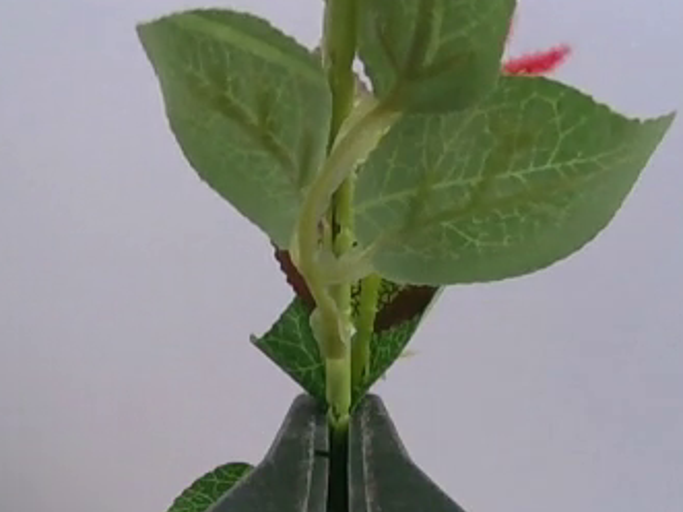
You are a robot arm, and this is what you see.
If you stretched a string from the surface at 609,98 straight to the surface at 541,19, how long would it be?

0.064 meters

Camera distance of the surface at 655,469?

0.522 meters

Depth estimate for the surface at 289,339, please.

0.129 meters

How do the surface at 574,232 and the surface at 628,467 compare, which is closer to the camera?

the surface at 574,232

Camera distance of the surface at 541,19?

0.507 meters

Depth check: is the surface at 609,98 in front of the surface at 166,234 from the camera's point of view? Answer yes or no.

yes

